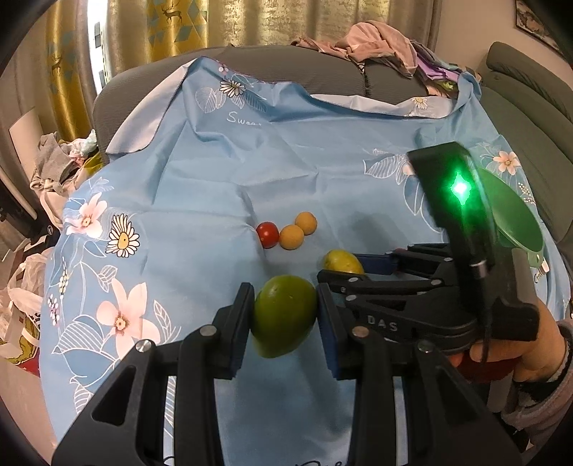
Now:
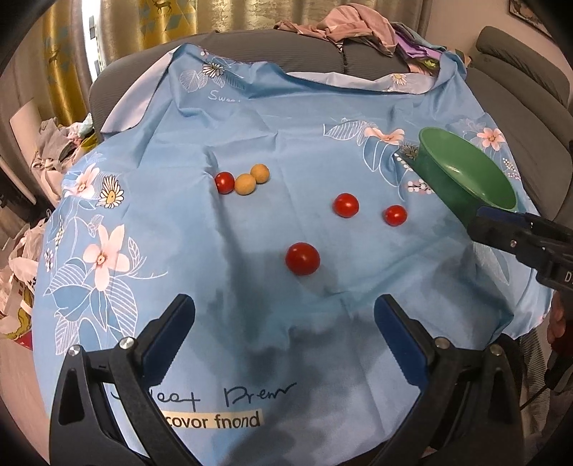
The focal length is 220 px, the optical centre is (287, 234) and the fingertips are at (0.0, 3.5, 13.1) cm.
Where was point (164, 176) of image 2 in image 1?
[191, 224]
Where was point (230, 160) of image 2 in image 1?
[267, 205]
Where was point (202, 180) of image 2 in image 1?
[242, 234]
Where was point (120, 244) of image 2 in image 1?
[144, 308]
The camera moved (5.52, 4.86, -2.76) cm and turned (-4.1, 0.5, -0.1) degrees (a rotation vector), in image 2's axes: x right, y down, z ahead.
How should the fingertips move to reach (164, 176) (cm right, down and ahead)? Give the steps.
Same point in image 1: (191, 224)
Lens distortion: too large to triangulate
Depth ≈ 25.6 cm
Right of the camera ≈ -16.6 cm
Down from the camera ≈ -7.7 cm
Offset = (right, down, depth) - fingertips = (-16.6, -7.7, 25.6) - (0.0, 3.5, 13.1) = (-16.6, -11.2, 12.5) cm
Between the fingers? no
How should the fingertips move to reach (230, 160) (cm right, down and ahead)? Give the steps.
Same point in image 1: (267, 205)
Lens distortion: too large to triangulate
Depth ≈ 30.5 cm
Right of the camera ≈ -8.5 cm
Down from the camera ≈ -10.9 cm
Offset = (right, down, depth) - fingertips = (-8.5, -10.9, 30.5) - (0.0, 3.5, 13.1) = (-8.5, -14.4, 17.4) cm
Between the fingers? no
